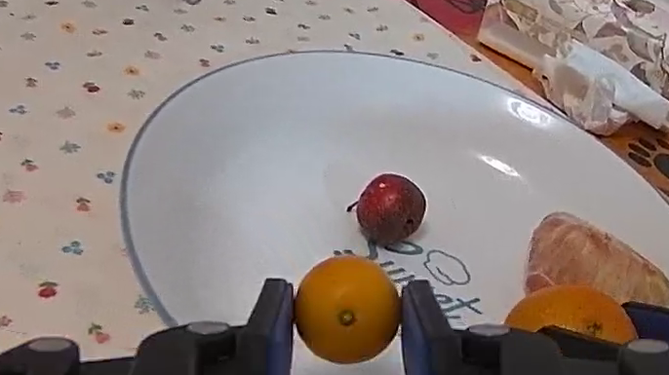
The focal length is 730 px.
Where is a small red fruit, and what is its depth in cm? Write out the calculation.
Location: (392, 206)
Endpoints: (363, 236), (415, 184)
Span in the image = √((415 − 363)² + (236 − 184)²) = 74 px
Real span ≈ 2.6 cm
Distance = focal length × real span ÷ span in the image = 730 × 2.6 ÷ 74 = 25.6 cm
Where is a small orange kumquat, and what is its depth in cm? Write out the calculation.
Location: (348, 311)
Endpoints: (347, 255), (347, 364)
Span in the image = 364 − 255 = 109 px
Real span ≈ 2.2 cm
Distance = focal length × real span ÷ span in the image = 730 × 2.2 ÷ 109 = 14.7 cm
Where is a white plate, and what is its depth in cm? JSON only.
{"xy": [205, 158], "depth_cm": 24.8}
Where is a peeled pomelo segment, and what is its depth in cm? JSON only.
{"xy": [600, 265], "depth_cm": 23.0}
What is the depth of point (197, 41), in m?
0.367
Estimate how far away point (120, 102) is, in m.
0.306
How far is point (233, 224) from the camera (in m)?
0.244
